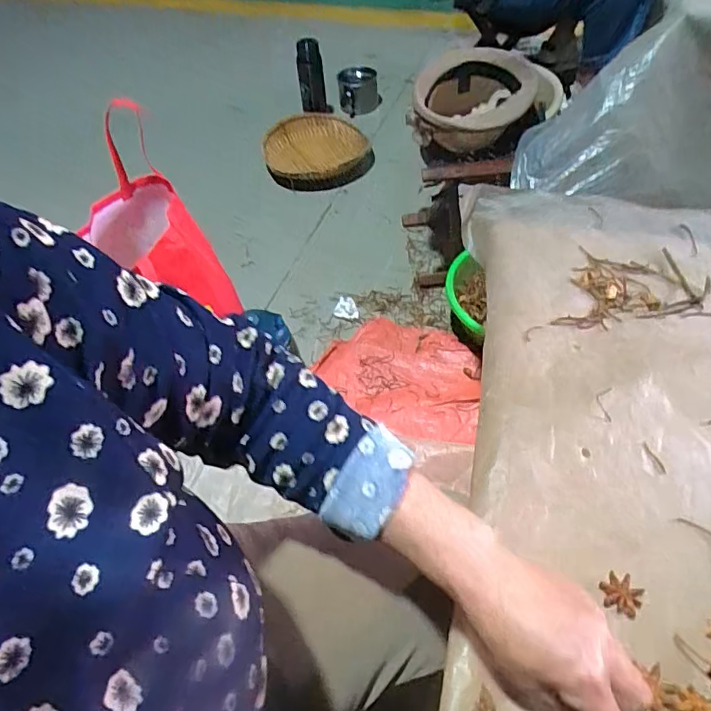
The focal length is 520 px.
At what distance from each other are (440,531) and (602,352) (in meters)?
0.31

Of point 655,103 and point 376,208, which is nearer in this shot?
point 655,103

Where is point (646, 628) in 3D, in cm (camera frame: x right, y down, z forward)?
(21.5, 20.2, 38.8)

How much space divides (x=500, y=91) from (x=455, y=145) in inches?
6.14

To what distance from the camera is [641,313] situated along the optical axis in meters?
0.58

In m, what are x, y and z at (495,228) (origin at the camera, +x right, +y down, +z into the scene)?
(0.181, -0.165, 0.678)

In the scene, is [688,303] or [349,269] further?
[349,269]

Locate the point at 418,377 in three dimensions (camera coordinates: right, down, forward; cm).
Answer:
(12.9, 4.4, 106.8)

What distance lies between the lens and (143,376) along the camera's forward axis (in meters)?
0.29

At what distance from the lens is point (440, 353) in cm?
110.2

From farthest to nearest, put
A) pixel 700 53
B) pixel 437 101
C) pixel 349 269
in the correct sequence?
pixel 349 269
pixel 437 101
pixel 700 53

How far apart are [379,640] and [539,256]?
466mm

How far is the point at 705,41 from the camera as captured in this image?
2.853ft

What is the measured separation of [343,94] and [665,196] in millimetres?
1267

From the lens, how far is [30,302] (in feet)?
0.73

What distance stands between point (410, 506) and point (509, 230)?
0.46 metres

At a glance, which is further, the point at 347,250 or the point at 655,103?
the point at 347,250

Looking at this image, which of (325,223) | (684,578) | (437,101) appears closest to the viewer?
(684,578)

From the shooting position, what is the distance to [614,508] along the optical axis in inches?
17.15

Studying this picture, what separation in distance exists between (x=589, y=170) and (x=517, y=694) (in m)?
0.89

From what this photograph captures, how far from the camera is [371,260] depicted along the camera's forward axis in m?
1.37

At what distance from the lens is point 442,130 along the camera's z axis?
3.398 ft

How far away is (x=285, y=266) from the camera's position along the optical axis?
1422mm
